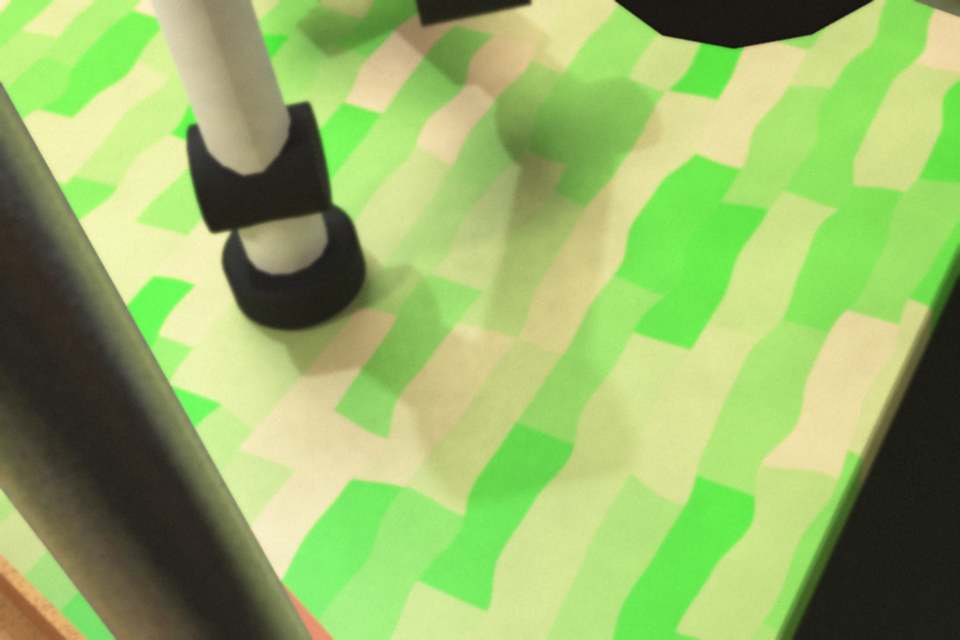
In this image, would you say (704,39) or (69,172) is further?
(69,172)

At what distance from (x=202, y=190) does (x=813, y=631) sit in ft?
2.63

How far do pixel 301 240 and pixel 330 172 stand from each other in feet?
0.41

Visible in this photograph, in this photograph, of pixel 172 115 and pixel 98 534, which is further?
pixel 172 115

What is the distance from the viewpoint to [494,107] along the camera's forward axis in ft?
3.39

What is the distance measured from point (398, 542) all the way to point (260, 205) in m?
0.20

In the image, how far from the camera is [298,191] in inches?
33.91

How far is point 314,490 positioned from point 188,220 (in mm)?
235

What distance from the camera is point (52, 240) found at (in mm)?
333

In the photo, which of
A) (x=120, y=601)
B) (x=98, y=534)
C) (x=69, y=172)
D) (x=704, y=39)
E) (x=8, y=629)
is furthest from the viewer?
(x=69, y=172)

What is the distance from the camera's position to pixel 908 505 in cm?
148.7

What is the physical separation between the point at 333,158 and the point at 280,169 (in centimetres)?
17.2

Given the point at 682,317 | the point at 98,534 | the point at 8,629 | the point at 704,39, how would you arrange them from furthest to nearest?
the point at 682,317 > the point at 8,629 > the point at 98,534 > the point at 704,39

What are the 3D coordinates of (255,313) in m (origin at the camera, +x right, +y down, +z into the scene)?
(-0.132, -0.004, 0.929)

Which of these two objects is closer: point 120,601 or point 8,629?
point 120,601

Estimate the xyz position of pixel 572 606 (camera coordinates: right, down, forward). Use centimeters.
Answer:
(4.7, 14.4, 79.4)

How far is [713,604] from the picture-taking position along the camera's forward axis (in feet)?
2.57

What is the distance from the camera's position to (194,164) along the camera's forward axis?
85.6 centimetres

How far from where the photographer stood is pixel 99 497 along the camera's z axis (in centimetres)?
37.9

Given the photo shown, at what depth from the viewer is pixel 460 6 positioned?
93.6 centimetres

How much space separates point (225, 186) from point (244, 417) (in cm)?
13.5

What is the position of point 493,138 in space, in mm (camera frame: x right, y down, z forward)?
(9, -117, 1016)

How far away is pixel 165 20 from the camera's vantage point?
0.78 meters
